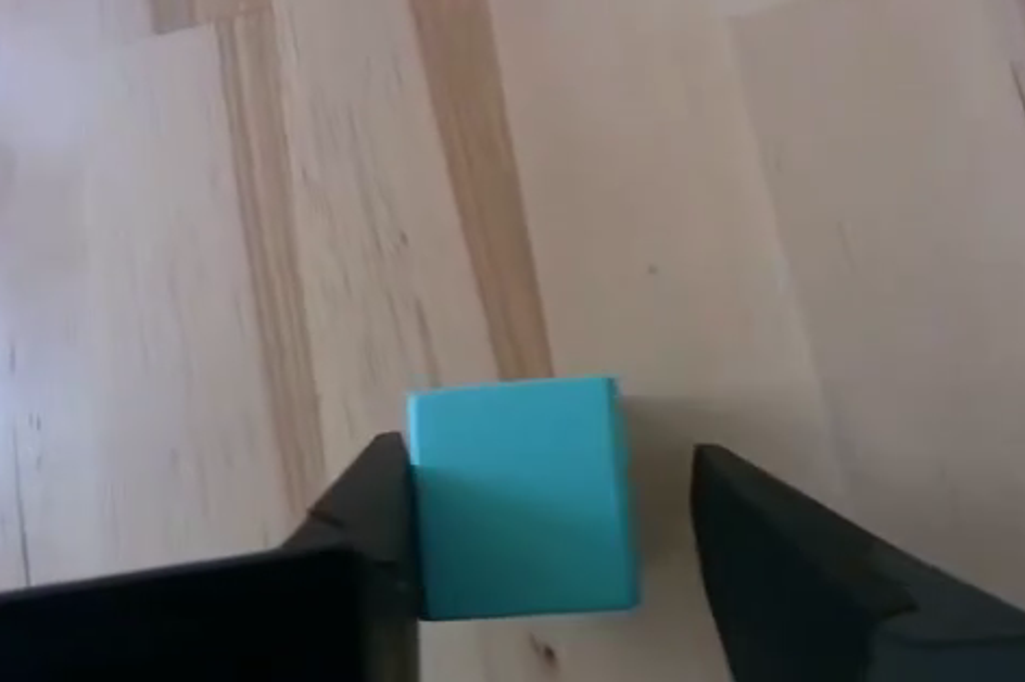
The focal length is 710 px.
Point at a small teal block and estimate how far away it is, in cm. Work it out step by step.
Position in the image: (517, 446)
Opposite edges: (512, 382), (534, 614)
Apparent size = √((534 − 512)² + (614 − 382)²) = 233 px
Actual size ≈ 2.9 cm
Distance from the camera = focal length × actual size / apparent size = 710 × 2.9 / 233 = 8.8 cm
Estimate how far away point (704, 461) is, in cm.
9.9
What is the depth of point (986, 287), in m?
0.11
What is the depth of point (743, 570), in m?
0.09
